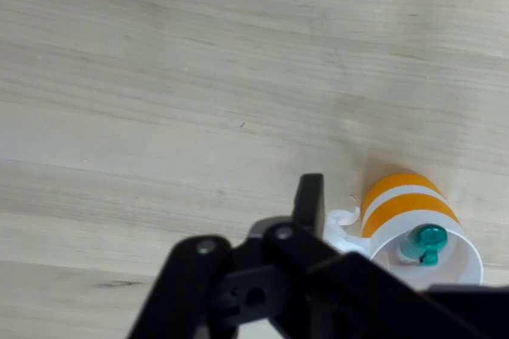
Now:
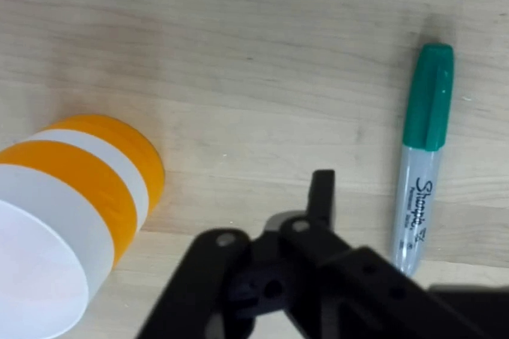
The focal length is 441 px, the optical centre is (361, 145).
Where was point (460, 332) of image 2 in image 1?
on the gripper
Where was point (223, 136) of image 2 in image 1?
[493, 194]
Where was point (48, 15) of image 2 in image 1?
[407, 114]
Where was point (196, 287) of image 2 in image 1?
on the gripper
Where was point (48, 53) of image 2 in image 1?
[398, 137]
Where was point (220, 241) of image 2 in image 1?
on the gripper
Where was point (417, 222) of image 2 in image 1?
out of view
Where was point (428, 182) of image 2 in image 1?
out of view
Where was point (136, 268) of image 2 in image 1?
hidden
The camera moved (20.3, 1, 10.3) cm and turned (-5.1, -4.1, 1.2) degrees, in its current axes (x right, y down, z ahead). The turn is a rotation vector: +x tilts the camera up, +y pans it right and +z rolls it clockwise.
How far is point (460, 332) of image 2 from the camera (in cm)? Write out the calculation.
Match in image 1: it moves with the camera, so can't triangulate
Depth ≈ 7.3 cm
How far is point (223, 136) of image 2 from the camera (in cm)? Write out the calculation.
Match in image 1: (493, 194)
Lens distortion: small
Corrected for the turn = (493, 194) rotated by (5.1, 4.1, -1.2) degrees = (528, 152)
Shift in x = 528 − 223 = 305 px
Pixels from centre = 528 − 361 = 167 px
Depth = (focal length × move right − pixels from centre × move ahead) / shift = (441 × 20.3 − 167 × 10.3) / 305 = (8952.3 − 1720.1) / 305 = 7232.2 / 305 = 23.7 cm
